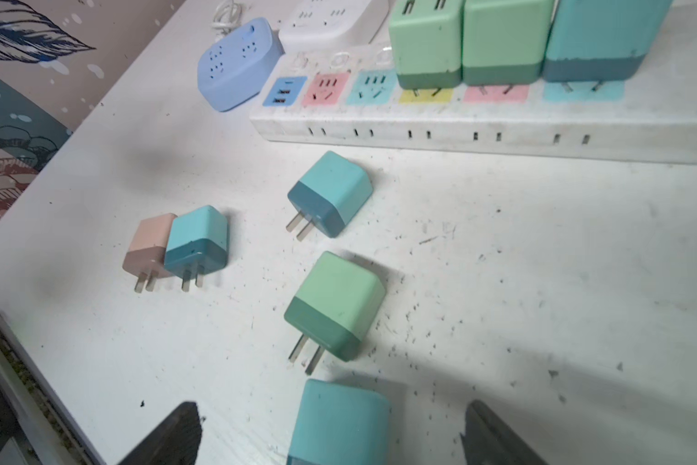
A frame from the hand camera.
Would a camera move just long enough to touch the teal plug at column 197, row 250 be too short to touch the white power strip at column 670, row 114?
No.

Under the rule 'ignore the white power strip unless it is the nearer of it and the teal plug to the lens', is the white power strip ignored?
No.

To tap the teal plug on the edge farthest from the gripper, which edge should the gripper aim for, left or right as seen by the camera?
Left.

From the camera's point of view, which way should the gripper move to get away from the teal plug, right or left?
Right.

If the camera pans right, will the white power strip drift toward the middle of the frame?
Yes.

